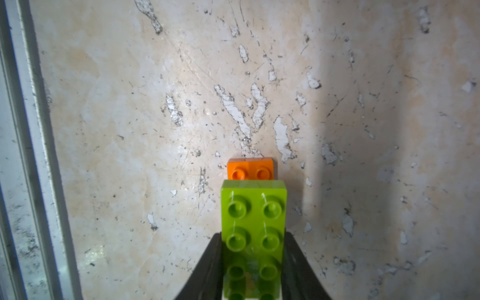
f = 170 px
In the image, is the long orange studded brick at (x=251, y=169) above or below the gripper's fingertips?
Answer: The long orange studded brick at (x=251, y=169) appears above the gripper's fingertips in the image.
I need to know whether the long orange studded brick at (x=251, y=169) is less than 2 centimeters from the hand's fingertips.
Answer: No
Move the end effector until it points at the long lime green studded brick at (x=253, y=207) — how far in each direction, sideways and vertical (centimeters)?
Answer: Needs 0 centimeters to the right and 3 centimeters up to point at the long lime green studded brick at (x=253, y=207).
